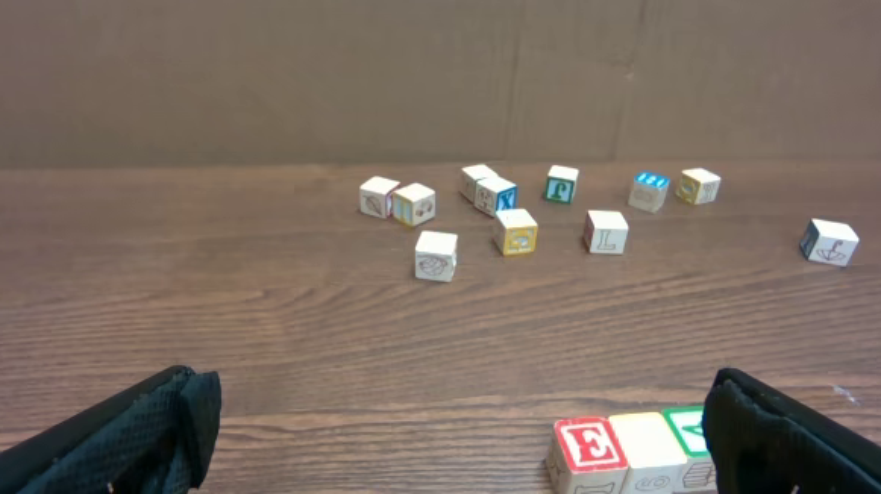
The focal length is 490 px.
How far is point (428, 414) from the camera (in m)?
0.292
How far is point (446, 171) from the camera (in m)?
0.601
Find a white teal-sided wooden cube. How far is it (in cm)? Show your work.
Position in the image: (828, 243)
Edges: (825, 263), (833, 221)
Size in the image = sqrt((833 - 825)**2 + (263 - 221)**2) = 43 px
Actual size ~ 3.9 cm
Depth = focal length * actual size / size in the image = 490 * 3.9 / 43 = 44.4 cm
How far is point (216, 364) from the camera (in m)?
0.320
